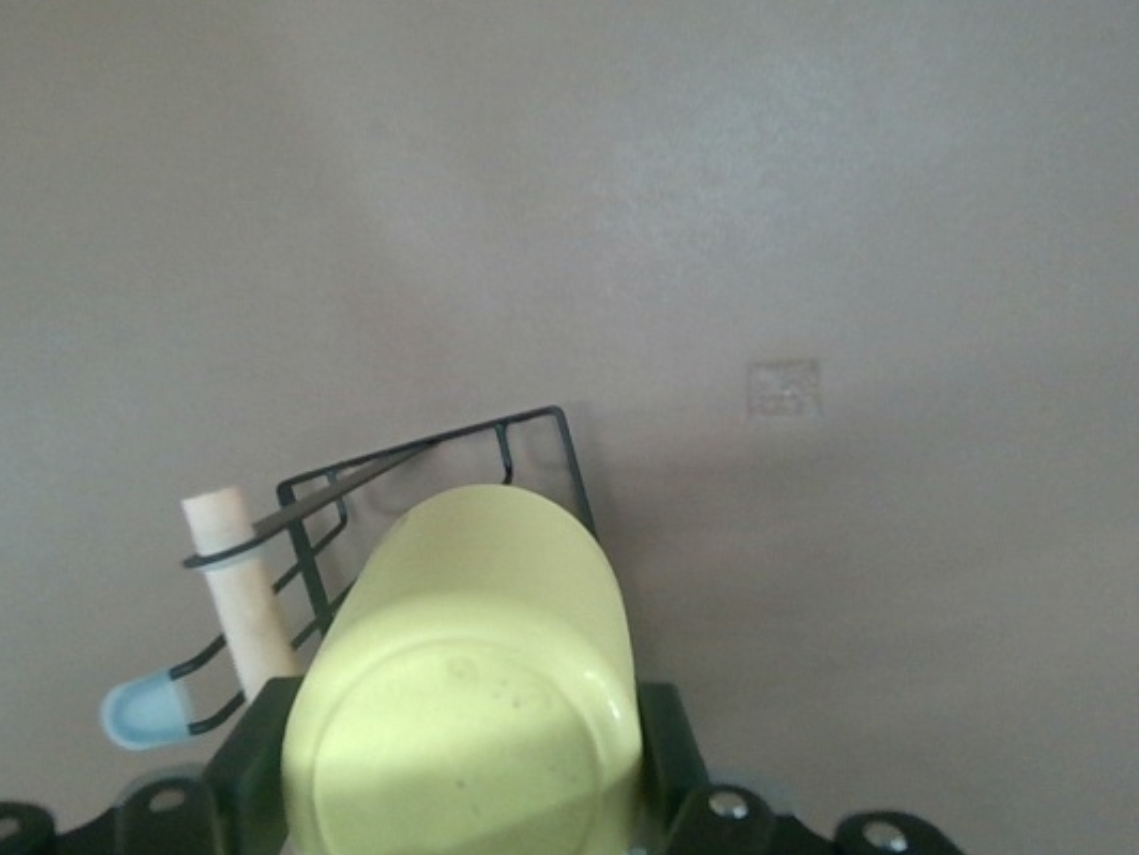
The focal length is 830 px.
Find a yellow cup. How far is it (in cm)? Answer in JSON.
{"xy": [463, 738], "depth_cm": 12.5}
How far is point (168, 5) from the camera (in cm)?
36.2
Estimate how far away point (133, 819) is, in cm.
10.7
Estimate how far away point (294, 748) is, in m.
0.129
